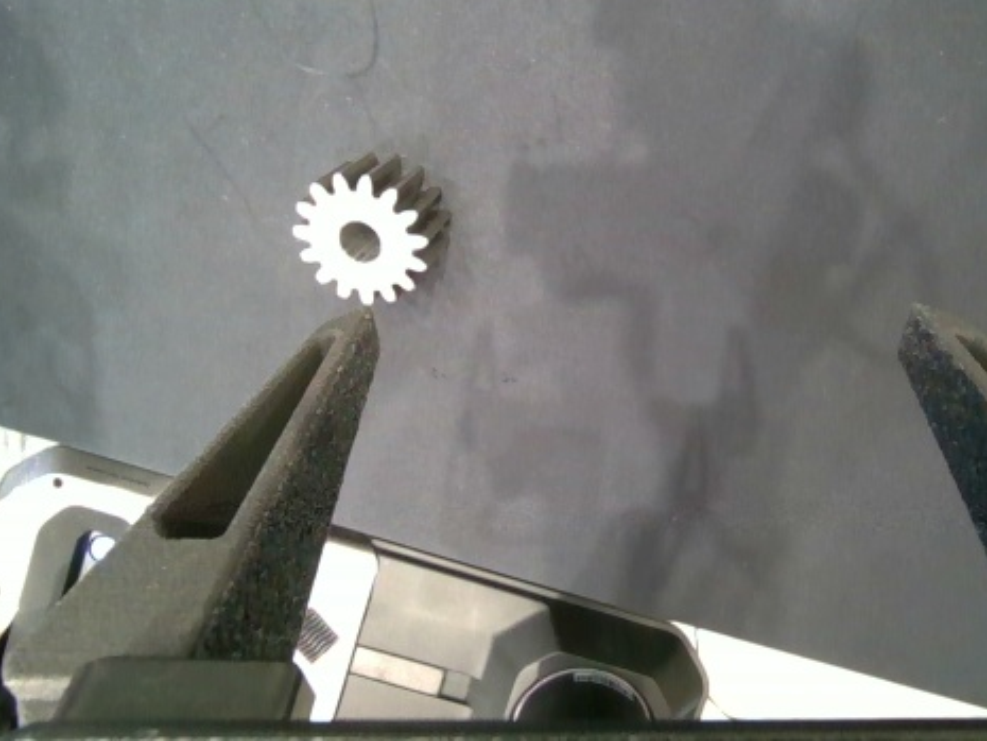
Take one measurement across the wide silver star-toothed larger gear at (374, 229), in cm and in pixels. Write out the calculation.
Real size ≈ 4.8 cm
Opposite edges: (310, 186), (427, 264)
Apparent size = √((427 - 310)² + (264 - 186)²) = 141 px
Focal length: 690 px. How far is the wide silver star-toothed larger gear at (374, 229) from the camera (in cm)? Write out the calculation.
Depth = focal length · real size / apparent size = 690 · 4.8 / 141 = 23.5 cm
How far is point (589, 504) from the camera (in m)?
0.336
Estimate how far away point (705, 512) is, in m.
0.329
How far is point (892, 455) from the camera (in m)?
0.299
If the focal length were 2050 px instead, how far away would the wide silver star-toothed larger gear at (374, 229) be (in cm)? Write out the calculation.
Depth = focal length · real size / apparent size = 2050 · 4.8 / 141 = 69.8 cm
